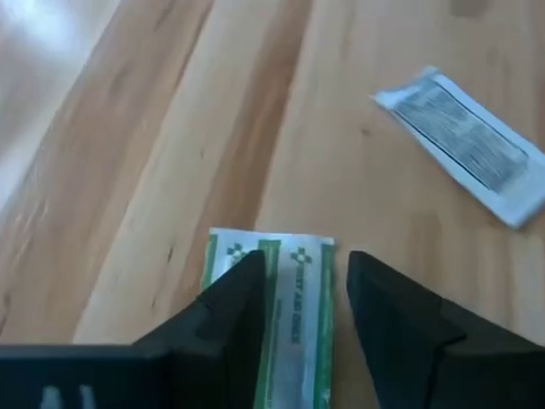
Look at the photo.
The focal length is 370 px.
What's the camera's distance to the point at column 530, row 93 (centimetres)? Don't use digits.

Twelve centimetres.

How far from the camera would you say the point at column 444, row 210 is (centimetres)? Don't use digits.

Eleven centimetres.

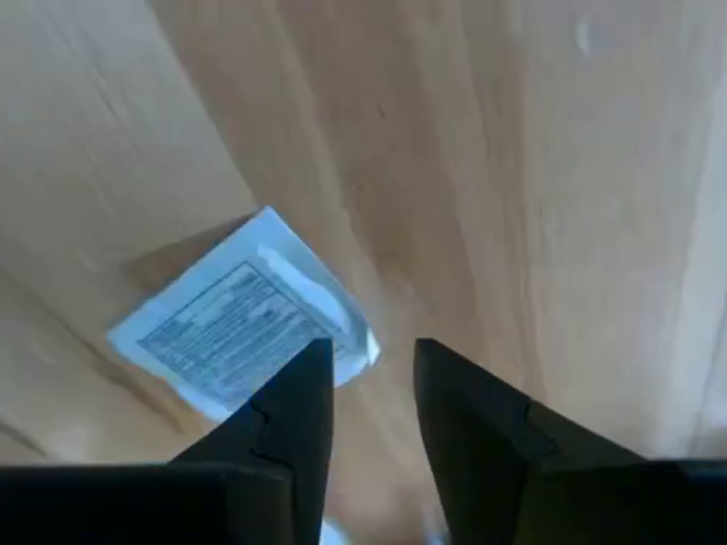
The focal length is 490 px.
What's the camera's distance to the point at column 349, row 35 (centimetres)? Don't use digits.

Eight centimetres.

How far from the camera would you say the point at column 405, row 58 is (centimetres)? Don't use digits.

Eight centimetres.

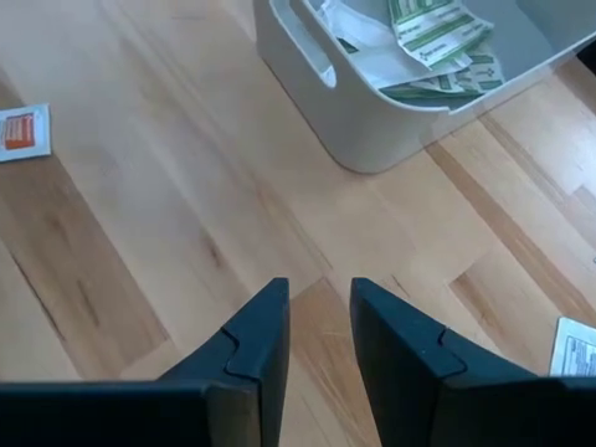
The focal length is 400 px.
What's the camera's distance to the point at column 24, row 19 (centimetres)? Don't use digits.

Twenty-four centimetres.

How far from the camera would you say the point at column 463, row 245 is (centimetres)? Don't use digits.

Twenty-three centimetres.

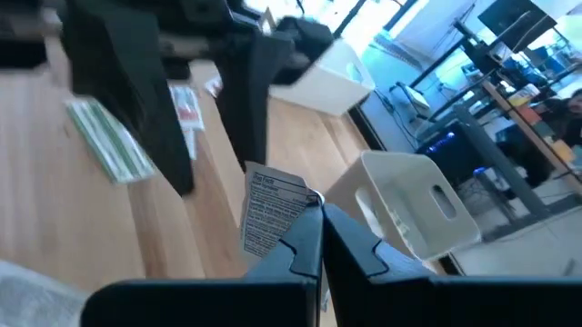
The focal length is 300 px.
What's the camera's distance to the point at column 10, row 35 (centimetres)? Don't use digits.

Eleven centimetres.

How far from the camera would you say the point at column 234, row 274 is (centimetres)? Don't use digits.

Twenty-six centimetres.

